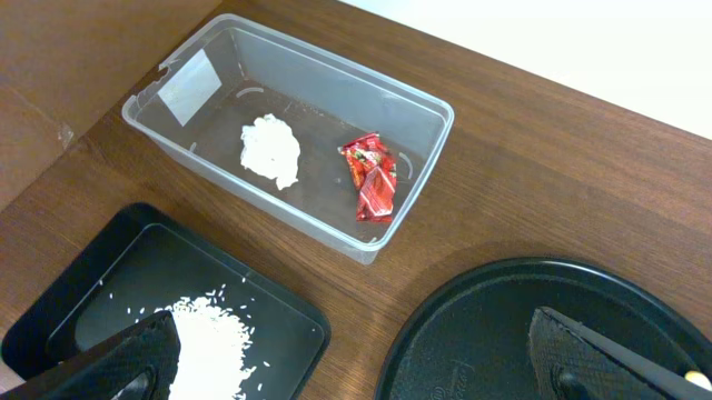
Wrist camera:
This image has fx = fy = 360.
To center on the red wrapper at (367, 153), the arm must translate right.
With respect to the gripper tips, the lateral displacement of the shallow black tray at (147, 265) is 23.4 centimetres left.
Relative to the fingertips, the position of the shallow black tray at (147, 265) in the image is higher.
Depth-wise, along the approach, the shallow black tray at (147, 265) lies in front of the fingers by 25.6 centimetres.
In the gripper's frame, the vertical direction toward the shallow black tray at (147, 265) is down.
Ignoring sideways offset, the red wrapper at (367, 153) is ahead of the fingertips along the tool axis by 34.0 centimetres.
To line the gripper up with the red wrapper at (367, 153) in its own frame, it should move 1.2 centimetres right and 6.7 centimetres down.
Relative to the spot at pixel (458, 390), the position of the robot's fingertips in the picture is higher.
